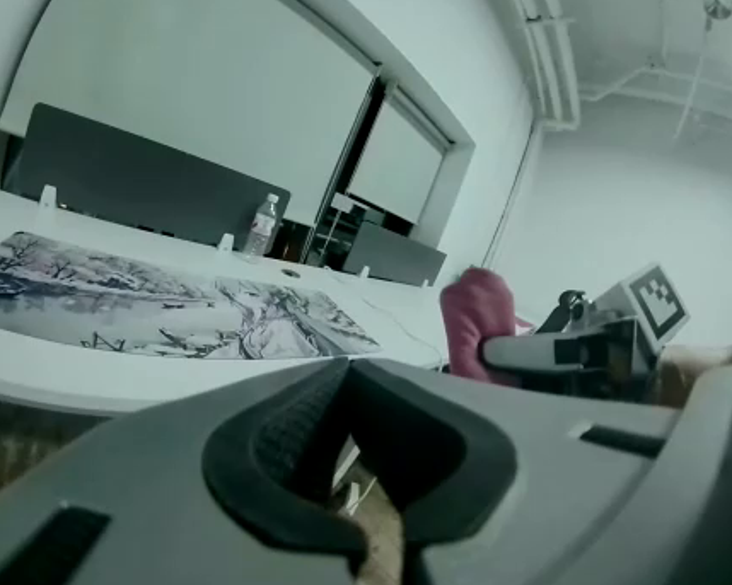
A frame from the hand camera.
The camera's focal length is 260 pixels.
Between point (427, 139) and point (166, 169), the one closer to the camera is point (166, 169).
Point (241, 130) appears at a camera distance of 29.3 inches.
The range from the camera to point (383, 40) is 30.4 inches.
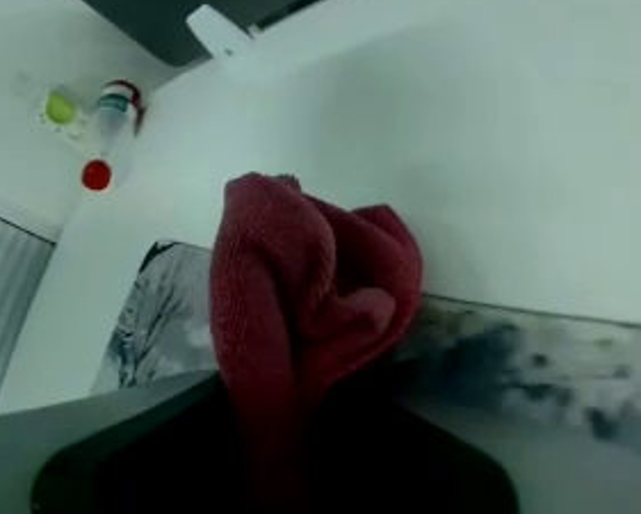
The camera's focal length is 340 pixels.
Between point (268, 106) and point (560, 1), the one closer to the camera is point (560, 1).
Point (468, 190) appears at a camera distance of 4.5 inches.
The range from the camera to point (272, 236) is 3.7 inches.
